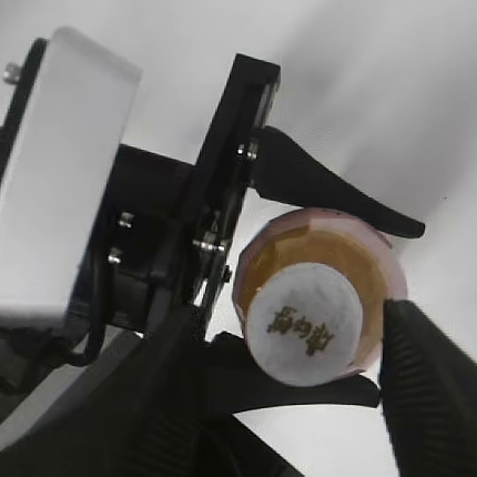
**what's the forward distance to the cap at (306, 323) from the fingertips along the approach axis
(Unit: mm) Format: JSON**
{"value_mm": 15}

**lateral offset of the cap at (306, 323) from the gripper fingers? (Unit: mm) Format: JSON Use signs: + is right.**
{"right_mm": 4}

